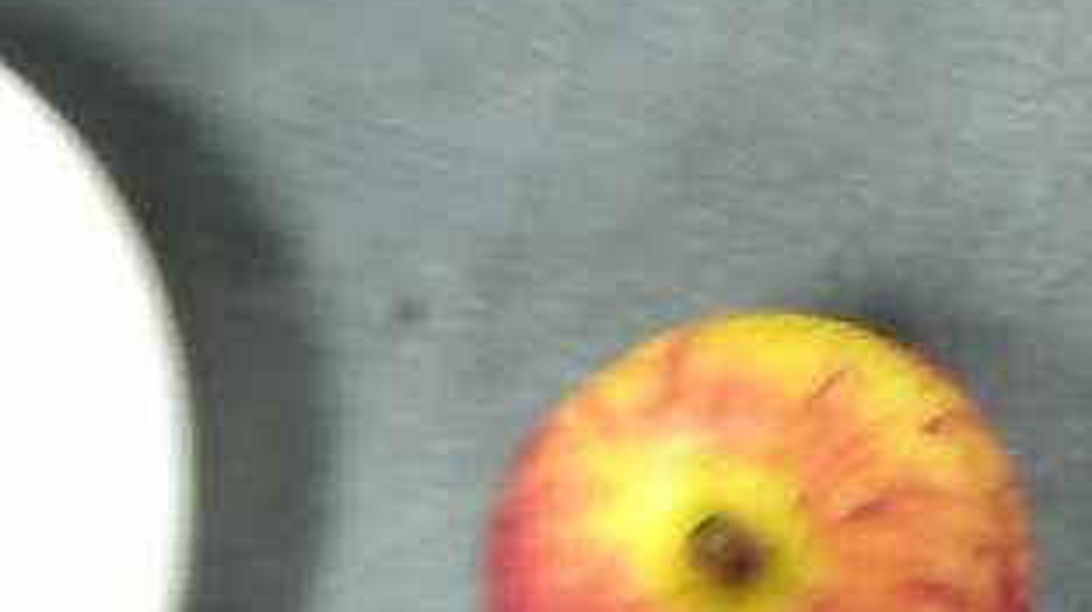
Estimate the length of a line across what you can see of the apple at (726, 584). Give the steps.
True size ≈ 6.7 cm
Endpoints: (484, 584), (1030, 584)
Size in the image = 1030 − 484 = 546 px
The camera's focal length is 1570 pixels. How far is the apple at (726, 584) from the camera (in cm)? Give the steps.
Distance from the camera = focal length × true size / size in the image = 1570 × 6.7 / 546 = 19.3 cm
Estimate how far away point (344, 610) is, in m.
0.26
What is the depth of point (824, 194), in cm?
26.0
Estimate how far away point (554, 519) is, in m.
0.19
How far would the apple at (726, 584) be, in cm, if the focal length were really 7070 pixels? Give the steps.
Distance from the camera = focal length × true size / size in the image = 7070 × 6.7 / 546 = 86.8 cm
